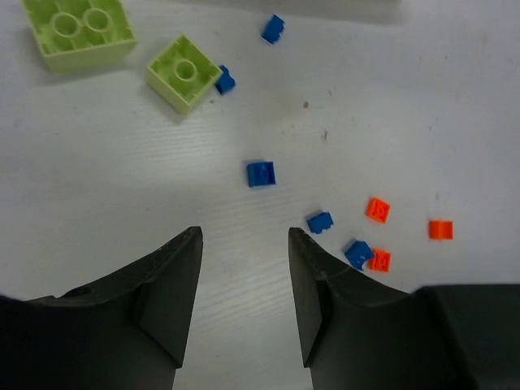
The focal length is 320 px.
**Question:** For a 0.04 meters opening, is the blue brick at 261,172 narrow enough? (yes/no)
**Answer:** yes

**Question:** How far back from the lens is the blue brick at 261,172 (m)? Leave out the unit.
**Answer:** 0.213

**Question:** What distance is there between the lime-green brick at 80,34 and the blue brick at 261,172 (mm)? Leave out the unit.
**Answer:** 128

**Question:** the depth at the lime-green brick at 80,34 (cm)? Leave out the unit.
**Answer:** 16.8

